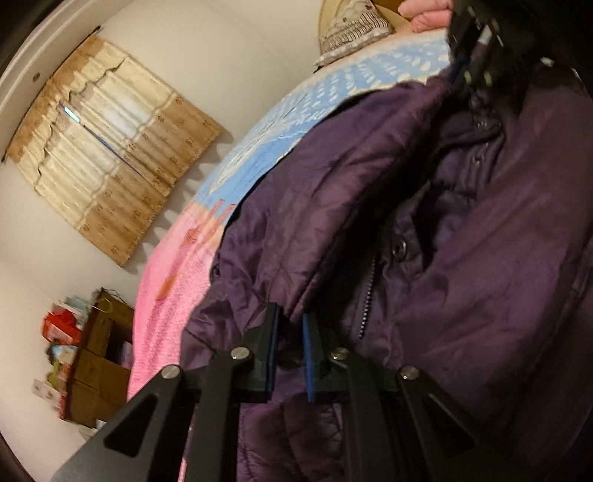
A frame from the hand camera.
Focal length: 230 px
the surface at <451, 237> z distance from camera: 11.2 centimetres
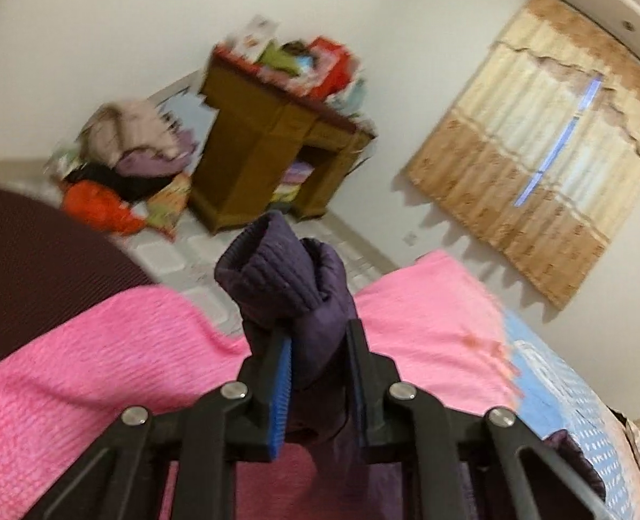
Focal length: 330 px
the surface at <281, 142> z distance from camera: 130.0 centimetres
